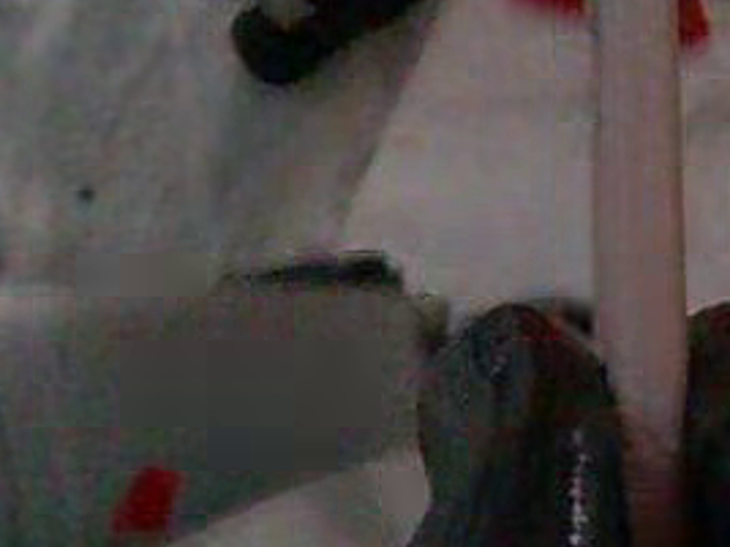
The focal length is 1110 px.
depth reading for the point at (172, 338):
284mm
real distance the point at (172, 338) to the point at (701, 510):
224mm
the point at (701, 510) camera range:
71mm
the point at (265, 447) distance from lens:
307mm
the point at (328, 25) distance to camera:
728mm
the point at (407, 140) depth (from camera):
742mm
